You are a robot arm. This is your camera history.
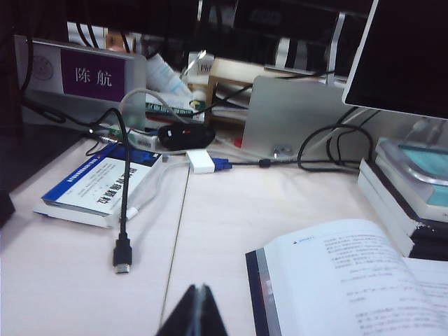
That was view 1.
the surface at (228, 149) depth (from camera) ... 65.4 centimeters.
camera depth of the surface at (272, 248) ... 39.1 centimeters.
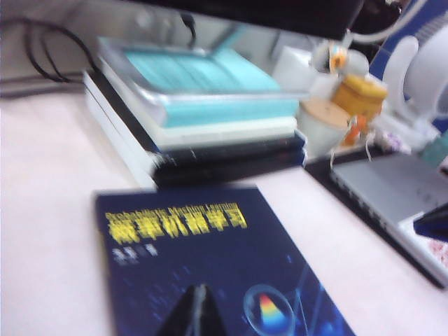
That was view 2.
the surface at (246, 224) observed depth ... 35.9 centimeters.
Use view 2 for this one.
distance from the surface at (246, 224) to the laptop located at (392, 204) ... 28.4 centimeters.
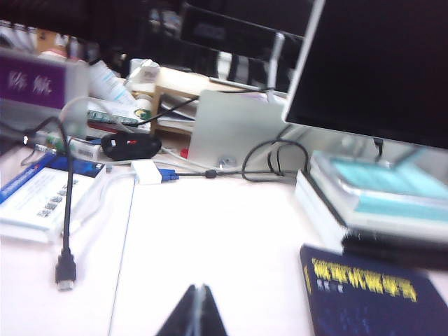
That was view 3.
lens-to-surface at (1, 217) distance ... 36.8 centimeters.
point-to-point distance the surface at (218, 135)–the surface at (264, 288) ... 33.6 centimeters.
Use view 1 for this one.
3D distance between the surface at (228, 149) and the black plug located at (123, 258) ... 35.4 centimeters.
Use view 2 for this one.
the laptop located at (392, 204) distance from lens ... 50.9 centimeters.
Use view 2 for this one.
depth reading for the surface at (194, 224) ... 33.3 centimeters.
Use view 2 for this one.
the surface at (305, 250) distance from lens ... 39.2 centimeters.
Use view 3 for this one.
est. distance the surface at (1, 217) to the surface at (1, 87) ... 27.1 centimeters.
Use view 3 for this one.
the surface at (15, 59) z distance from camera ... 50.7 centimeters.
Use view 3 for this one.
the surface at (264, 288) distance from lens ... 40.8 centimeters.
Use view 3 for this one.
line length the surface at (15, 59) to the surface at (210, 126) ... 34.1 centimeters.
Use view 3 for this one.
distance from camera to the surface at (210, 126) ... 63.9 centimeters.
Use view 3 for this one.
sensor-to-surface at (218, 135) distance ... 65.0 centimeters.
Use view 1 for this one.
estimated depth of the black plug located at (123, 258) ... 34.9 centimeters.
